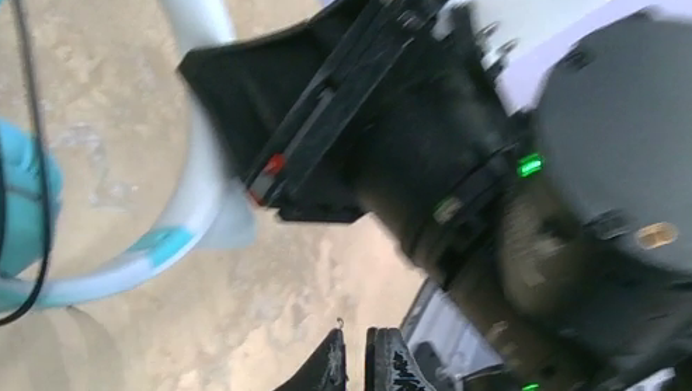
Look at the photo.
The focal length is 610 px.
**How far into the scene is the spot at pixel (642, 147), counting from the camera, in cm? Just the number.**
10.3

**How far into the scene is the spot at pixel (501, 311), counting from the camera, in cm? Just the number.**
17.2

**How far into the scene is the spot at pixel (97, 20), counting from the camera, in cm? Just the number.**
41.5

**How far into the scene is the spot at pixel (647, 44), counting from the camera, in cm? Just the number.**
11.3

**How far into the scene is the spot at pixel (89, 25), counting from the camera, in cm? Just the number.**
40.8

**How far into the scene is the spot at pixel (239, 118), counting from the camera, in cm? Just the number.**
24.5

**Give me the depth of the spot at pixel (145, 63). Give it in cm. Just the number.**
43.6

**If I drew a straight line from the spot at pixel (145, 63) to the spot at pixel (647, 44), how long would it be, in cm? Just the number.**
38.2

